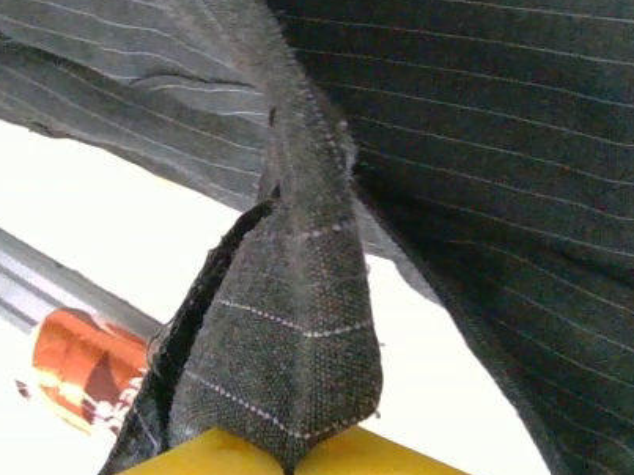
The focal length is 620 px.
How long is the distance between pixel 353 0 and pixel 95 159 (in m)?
0.173

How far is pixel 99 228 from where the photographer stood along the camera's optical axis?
0.341 m

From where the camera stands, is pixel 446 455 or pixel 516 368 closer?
pixel 516 368

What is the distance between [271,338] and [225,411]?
12mm

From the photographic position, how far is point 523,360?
0.736 ft

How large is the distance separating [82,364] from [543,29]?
26.3cm

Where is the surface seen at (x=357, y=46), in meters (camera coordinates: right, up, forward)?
(0.015, 0.070, 0.223)

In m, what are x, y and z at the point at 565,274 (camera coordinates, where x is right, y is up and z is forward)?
(0.086, -0.013, 0.220)

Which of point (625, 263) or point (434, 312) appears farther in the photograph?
point (434, 312)

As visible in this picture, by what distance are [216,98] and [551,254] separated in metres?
0.139

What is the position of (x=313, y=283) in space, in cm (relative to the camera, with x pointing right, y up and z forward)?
(-0.1, -0.7, 9.4)

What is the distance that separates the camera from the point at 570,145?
0.206m

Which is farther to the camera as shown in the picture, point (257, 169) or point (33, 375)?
point (33, 375)

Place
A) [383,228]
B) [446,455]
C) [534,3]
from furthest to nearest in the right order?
1. [446,455]
2. [383,228]
3. [534,3]

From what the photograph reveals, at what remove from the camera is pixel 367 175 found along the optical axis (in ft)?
0.775

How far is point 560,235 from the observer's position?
21.6cm

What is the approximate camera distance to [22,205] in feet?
1.205

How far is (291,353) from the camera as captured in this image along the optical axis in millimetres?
89

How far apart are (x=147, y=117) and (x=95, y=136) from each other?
3.3 centimetres

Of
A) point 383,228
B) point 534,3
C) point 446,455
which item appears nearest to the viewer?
point 534,3

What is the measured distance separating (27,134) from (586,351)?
30.0cm

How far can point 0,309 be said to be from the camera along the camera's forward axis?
0.425 meters

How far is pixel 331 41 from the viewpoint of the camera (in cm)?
22.7
